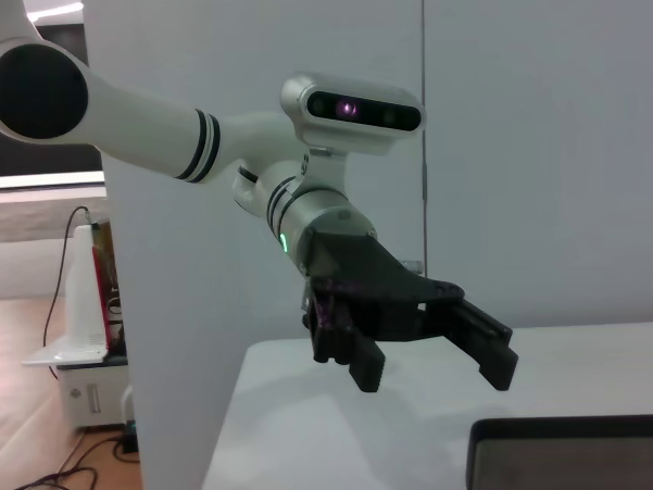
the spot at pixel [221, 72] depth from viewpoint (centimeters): 77.8
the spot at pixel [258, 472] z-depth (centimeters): 51.3
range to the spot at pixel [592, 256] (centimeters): 81.8
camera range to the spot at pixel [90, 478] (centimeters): 192.8
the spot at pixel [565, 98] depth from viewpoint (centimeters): 77.8
